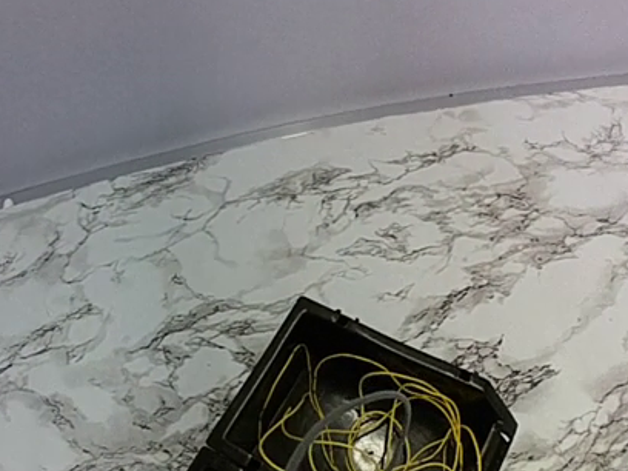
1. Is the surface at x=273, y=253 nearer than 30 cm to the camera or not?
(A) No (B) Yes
A
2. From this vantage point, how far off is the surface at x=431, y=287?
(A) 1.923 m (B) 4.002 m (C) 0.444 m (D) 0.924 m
C
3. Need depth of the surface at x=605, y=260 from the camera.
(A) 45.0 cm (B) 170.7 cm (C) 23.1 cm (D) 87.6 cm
A
